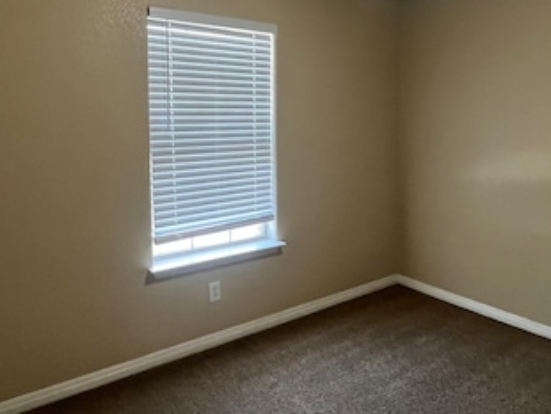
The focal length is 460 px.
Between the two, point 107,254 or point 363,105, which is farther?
point 363,105

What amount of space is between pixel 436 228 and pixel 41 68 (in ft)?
9.70

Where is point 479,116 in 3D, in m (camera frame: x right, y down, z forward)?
(1.46, -0.67, 3.22)

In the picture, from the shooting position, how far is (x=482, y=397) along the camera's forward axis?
2.47 m

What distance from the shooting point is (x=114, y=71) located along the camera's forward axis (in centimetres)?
234

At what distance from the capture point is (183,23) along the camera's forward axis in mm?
2539

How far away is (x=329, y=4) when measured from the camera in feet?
10.4

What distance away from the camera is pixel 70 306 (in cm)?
243

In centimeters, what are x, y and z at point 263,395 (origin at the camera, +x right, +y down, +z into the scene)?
(-6, 93, 250)

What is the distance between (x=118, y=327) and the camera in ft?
8.52

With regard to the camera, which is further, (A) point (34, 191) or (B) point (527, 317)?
(B) point (527, 317)

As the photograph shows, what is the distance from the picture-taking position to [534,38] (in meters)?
2.84

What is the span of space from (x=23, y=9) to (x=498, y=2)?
9.51ft

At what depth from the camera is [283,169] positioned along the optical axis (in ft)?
10.3

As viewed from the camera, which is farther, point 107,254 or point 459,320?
point 459,320

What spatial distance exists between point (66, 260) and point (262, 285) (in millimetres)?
1258

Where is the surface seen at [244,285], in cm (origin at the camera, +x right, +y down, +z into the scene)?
(-20, 47, 306)

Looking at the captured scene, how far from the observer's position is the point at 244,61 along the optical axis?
2.82 meters

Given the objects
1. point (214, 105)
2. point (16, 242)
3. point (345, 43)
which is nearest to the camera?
point (16, 242)

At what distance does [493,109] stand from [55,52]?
9.09 ft

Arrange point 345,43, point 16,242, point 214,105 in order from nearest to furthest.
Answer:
point 16,242 < point 214,105 < point 345,43

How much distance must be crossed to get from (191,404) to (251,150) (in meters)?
1.47

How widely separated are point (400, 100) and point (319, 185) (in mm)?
1092
